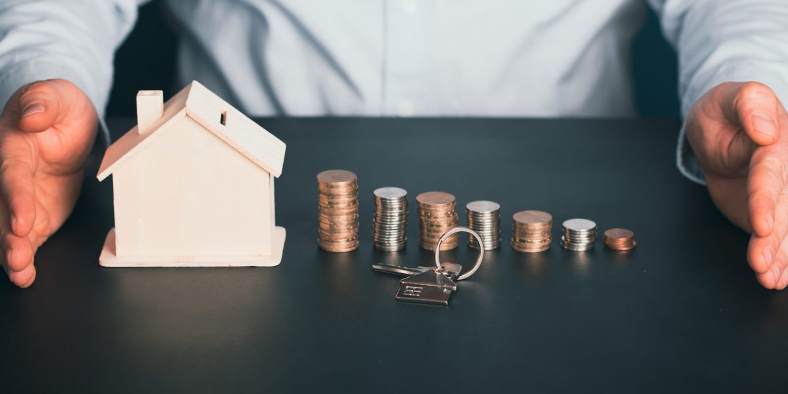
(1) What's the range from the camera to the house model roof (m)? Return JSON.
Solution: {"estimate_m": 0.665}
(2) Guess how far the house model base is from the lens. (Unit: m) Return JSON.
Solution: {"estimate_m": 0.683}
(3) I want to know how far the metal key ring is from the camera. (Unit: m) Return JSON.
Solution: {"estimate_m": 0.679}
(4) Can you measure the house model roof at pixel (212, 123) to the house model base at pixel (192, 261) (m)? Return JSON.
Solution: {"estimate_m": 0.082}
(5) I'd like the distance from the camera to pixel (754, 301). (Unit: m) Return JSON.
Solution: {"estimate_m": 0.636}
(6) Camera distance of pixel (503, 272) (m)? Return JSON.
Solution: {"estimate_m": 0.676}
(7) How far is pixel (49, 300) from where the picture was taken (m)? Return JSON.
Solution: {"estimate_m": 0.641}
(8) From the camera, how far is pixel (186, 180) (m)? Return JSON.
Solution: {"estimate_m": 0.675}
